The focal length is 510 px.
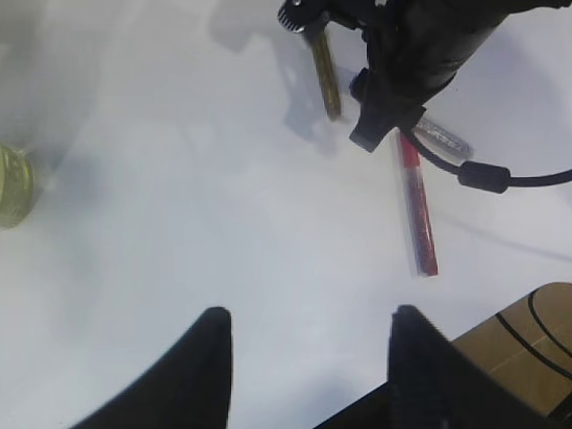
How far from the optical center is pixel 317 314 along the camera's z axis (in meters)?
0.431

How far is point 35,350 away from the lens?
39.1 cm

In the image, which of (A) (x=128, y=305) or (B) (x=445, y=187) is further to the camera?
(B) (x=445, y=187)

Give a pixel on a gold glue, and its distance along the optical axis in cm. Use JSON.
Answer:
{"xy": [327, 73], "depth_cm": 43.9}

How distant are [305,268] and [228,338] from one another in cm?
32.1

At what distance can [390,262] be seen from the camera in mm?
446

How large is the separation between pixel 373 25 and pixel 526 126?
271mm

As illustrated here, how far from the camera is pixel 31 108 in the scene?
15.85 inches

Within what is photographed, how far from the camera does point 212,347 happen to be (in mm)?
98

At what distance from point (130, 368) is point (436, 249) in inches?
10.73

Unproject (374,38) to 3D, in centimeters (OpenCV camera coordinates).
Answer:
(5.0, -9.9, 28.5)

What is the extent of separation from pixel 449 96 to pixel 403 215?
0.120 m

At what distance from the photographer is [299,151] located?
43.8cm

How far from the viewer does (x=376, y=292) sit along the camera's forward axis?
0.442m

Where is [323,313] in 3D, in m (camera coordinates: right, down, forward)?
(0.032, 0.084, 0.432)

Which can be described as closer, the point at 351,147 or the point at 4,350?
the point at 4,350

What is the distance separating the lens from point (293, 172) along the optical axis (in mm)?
436
